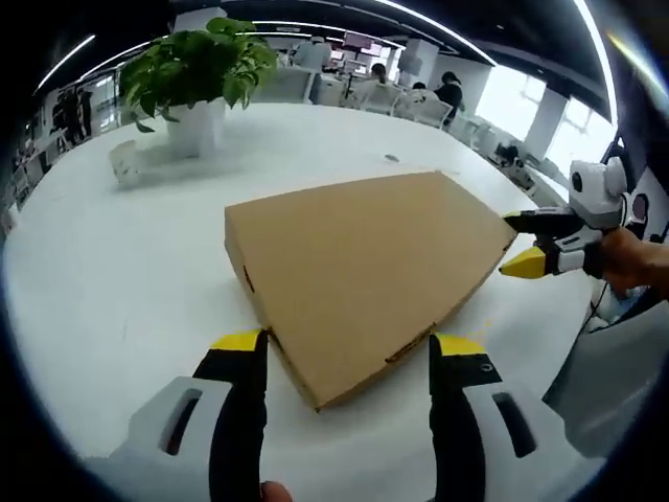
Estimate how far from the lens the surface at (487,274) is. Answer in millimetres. About 172 mm from the camera.
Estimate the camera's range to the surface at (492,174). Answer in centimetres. I'd estimate 75.4 cm.
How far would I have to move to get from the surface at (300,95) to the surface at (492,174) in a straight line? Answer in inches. Approximately 59.0 in.
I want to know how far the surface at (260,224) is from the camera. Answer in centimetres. I'd estimate 15.1 cm.
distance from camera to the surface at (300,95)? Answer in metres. Its depth is about 1.471 m.
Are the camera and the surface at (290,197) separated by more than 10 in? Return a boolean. False
